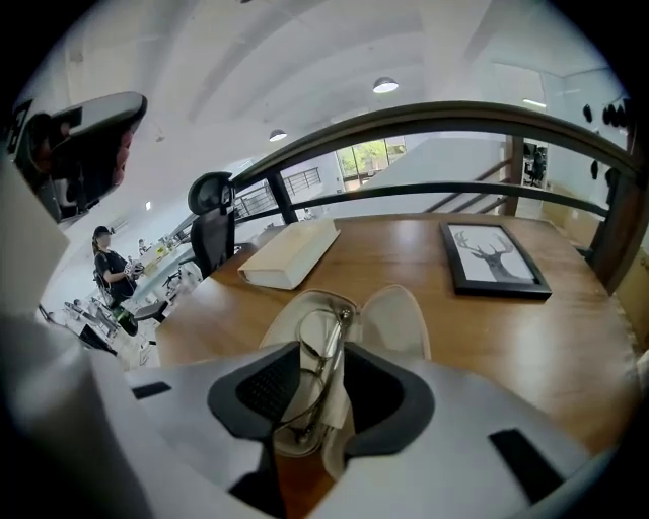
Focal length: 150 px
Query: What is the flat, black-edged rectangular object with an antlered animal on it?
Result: A framed picture
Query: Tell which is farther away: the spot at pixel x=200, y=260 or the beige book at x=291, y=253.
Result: Between the spot at pixel x=200, y=260 and the beige book at x=291, y=253, the more distant from the lens is the spot at pixel x=200, y=260.
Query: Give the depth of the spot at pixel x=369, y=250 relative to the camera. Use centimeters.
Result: The camera depth at the spot at pixel x=369, y=250 is 29.2 centimetres.
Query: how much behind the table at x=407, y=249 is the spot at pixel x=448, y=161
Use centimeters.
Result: The extra depth of the spot at pixel x=448, y=161 over the table at x=407, y=249 is 87.2 centimetres.
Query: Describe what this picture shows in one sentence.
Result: A gripper with black fingers is over a wooden table with an open glasses case, a cream book and a framed deer picture, next to a railing in a large white room.
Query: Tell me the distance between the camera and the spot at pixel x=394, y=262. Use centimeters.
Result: The spot at pixel x=394, y=262 is at a depth of 24.6 centimetres.
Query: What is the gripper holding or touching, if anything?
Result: It seems to be at the glasses, but a firm grip isn't clear.
